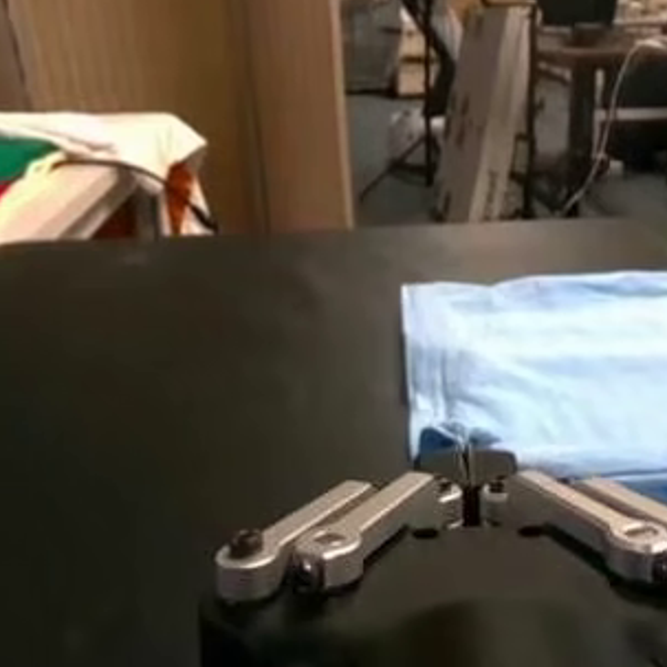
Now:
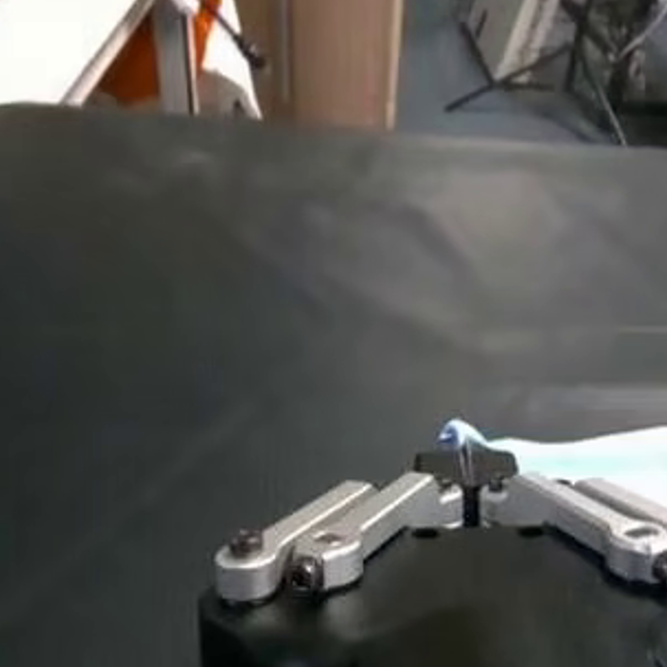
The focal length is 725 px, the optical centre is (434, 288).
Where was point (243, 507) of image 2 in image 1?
[138, 411]
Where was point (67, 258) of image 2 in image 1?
[42, 314]
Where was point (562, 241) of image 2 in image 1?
[387, 276]
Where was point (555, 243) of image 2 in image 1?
[382, 277]
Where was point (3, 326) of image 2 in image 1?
out of view
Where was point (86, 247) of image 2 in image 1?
[56, 308]
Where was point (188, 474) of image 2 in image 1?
[106, 401]
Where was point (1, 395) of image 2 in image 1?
out of view
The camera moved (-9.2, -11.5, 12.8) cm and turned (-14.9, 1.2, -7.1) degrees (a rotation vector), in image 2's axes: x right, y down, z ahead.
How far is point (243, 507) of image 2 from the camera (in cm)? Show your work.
In image 1: (138, 411)
Lens distortion: small
Corrected for the turn = (138, 411) rotated by (14.9, -1.2, 7.1) degrees = (120, 183)
Shift in y = 183 − 507 = -324 px
Pixels from centre = 183 − 288 = -105 px
Depth = (focal length × move down − pixels from centre × move ahead) ÷ shift = (725 × (-11.5) − (-105) × 12.8) ÷ (-324) = (-8337.5 − (-1344)) ÷ (-324) = -6993.5 ÷ (-324) = 21.6 cm
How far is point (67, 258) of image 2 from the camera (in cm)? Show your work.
In image 1: (42, 314)
Lens distortion: small
Corrected for the turn = (42, 314) rotated by (14.9, -1.2, 7.1) degrees = (20, 70)
Shift in y = 70 − 258 = -188 px
Pixels from centre = 70 − 288 = -218 px
Depth = (focal length × move down − pixels from centre × move ahead) ÷ shift = (725 × (-11.5) − (-218) × 12.8) ÷ (-188) = (-8337.5 − (-2790.4)) ÷ (-188) = -5547.1 ÷ (-188) = 29.5 cm
